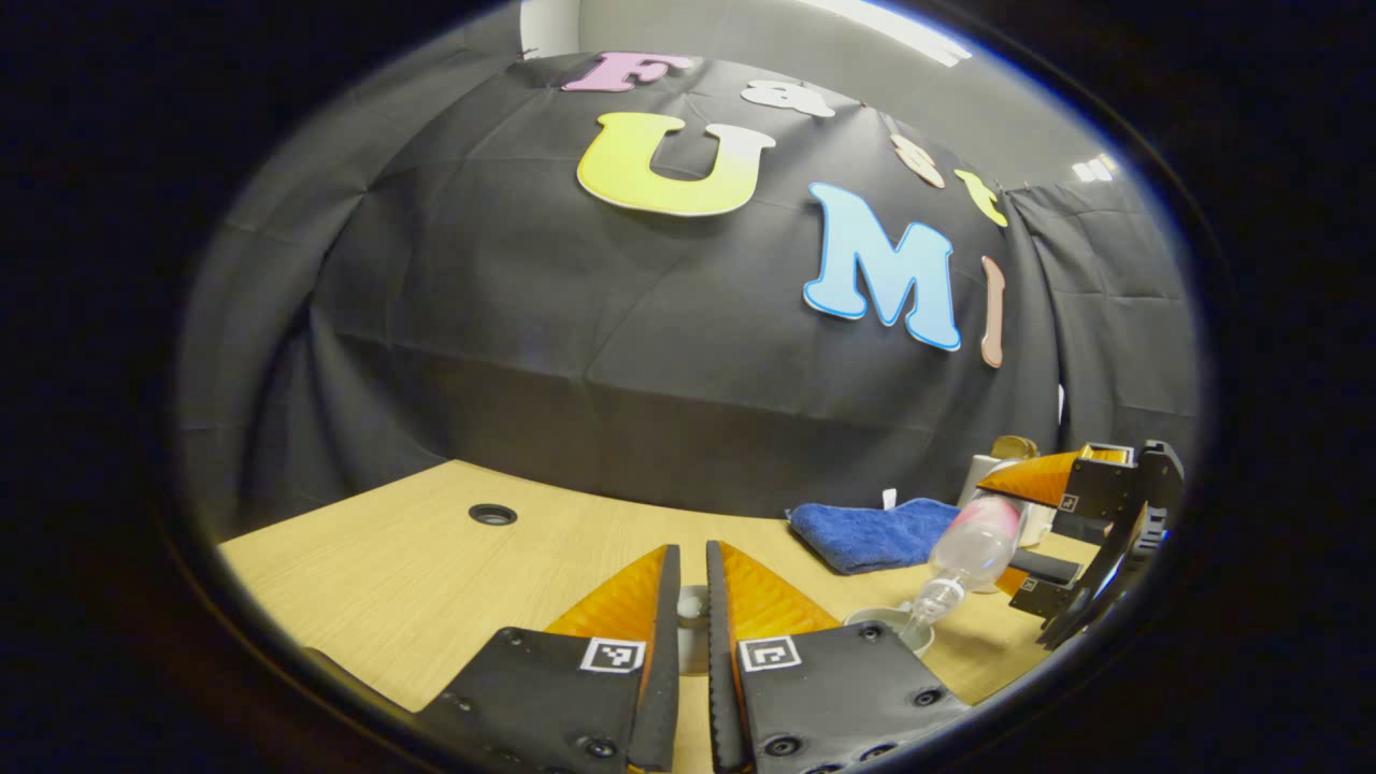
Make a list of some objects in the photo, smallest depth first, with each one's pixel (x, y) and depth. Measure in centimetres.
- blue towel: [851, 541]; 36.7 cm
- yellow letter U: [615, 168]; 46.3 cm
- blue letter M: [854, 238]; 53.6 cm

